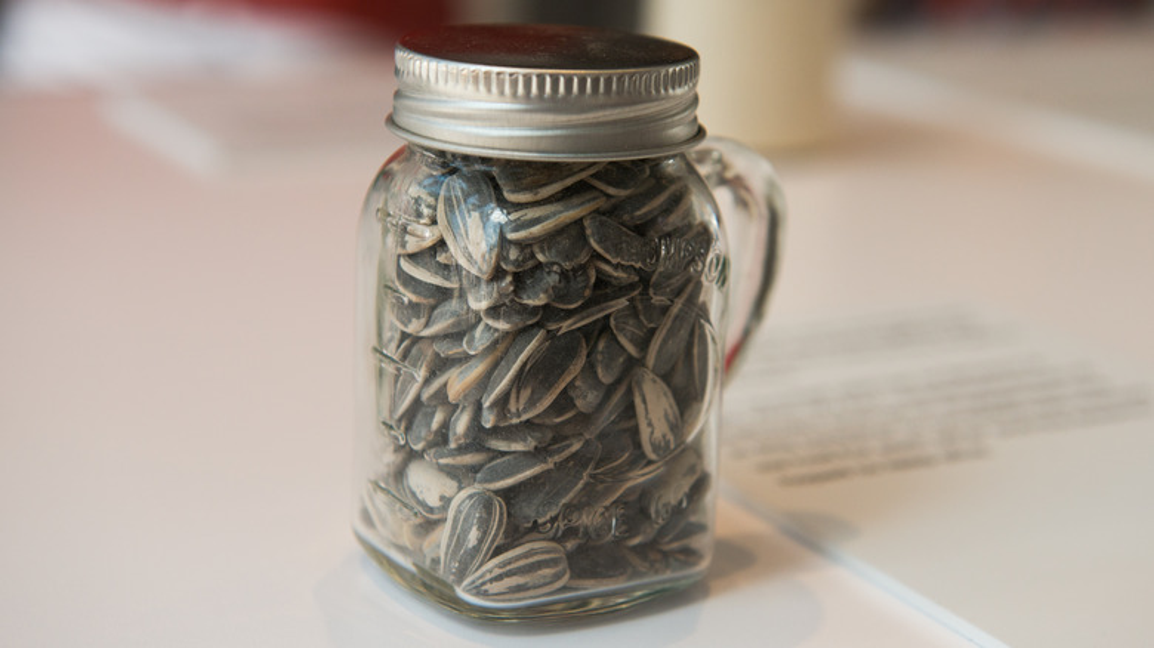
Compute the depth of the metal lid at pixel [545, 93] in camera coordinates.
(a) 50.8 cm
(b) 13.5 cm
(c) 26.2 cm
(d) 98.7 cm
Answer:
c
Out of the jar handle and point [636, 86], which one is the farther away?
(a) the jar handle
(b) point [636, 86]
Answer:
a
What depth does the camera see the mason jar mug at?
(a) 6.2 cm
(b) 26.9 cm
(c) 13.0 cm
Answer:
b
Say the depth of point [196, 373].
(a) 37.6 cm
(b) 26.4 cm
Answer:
a
